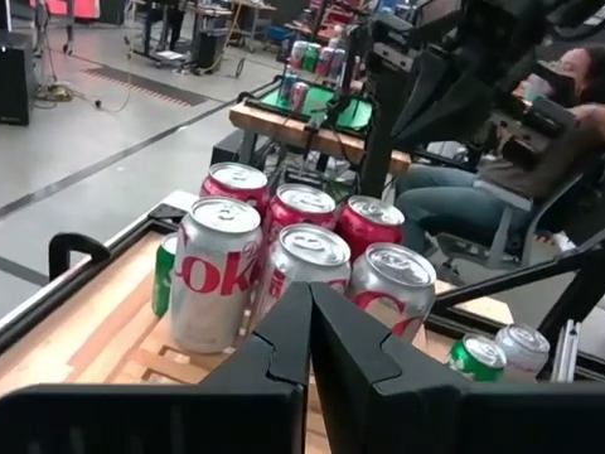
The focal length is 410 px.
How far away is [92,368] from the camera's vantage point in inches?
18.89

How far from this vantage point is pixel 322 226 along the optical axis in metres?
0.357

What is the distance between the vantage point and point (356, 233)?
0.365m

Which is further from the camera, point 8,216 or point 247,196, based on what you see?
point 8,216

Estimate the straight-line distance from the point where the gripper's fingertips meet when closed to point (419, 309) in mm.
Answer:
205

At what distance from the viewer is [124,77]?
459.1 cm

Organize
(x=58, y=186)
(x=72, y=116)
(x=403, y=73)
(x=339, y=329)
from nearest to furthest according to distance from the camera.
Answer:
(x=339, y=329) → (x=403, y=73) → (x=58, y=186) → (x=72, y=116)

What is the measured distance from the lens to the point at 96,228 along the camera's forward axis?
2098 millimetres

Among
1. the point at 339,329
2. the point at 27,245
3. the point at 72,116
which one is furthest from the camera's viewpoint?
the point at 72,116

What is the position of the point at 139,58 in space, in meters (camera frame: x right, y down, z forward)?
(-2.181, -2.244, 5.294)

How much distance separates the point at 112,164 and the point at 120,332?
2551 millimetres

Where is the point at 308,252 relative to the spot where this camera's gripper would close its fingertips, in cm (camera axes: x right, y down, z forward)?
(0.1, -0.1, 18.3)

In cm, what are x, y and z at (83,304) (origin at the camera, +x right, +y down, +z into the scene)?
(-31.5, 11.2, 56.4)

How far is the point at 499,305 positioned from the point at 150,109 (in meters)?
3.883

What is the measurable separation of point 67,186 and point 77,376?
2299 millimetres

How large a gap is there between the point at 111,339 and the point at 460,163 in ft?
5.555

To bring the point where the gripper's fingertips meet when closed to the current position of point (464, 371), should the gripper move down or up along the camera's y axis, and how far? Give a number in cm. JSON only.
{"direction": "down", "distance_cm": 16.2}

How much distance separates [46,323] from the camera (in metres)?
0.517

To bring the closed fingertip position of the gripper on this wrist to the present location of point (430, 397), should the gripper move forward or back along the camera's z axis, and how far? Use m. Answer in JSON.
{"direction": "back", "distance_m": 0.067}

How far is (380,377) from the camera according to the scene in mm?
60

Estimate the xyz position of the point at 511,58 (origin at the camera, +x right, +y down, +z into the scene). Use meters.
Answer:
(0.163, -0.132, 0.331)

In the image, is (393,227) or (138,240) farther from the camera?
(138,240)

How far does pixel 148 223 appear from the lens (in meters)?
0.762

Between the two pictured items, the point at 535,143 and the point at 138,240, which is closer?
the point at 535,143

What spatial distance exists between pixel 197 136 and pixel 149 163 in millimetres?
804

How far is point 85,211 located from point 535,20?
7.783ft

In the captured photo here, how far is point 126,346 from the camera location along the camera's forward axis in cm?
52.4
